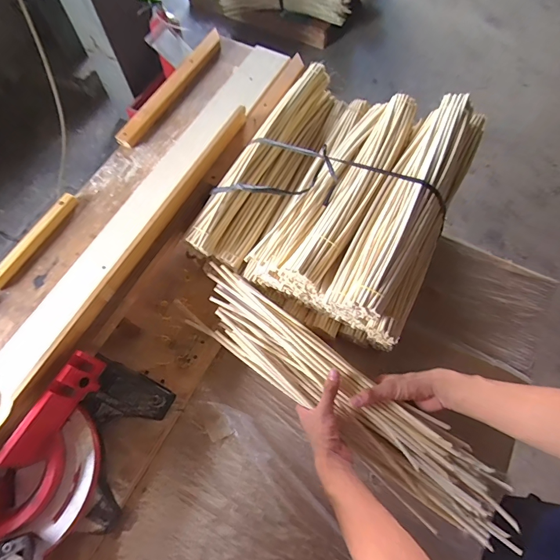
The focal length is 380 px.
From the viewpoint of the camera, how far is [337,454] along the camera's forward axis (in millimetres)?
554

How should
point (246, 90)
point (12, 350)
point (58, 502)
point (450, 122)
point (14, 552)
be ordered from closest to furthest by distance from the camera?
point (14, 552) < point (58, 502) < point (12, 350) < point (450, 122) < point (246, 90)

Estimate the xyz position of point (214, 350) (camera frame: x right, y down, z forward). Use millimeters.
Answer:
(-128, 137, 752)

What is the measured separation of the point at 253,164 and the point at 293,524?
2.194 ft

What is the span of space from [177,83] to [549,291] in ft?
3.106

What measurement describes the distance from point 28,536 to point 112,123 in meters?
1.854

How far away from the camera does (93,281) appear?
70.6 cm

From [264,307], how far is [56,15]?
180.8cm

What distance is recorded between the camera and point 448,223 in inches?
67.72

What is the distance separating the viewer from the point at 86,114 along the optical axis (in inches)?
75.18

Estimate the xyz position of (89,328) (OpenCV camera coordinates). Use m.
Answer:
(-0.332, 0.084, 0.672)

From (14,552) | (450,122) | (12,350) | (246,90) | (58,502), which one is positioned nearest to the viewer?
(14,552)

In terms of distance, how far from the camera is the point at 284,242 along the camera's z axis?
0.676 metres

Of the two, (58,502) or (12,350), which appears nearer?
(58,502)

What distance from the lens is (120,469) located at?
677 mm

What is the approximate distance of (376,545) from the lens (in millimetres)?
423

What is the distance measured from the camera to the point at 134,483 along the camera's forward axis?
2.218ft

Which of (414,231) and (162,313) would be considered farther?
(162,313)

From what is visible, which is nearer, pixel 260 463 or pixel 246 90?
pixel 260 463

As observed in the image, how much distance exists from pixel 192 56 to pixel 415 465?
3.115ft

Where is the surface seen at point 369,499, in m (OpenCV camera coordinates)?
(0.115, 0.282, 0.495)

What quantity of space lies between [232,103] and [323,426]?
0.710m

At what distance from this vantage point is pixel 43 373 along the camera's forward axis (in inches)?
23.58
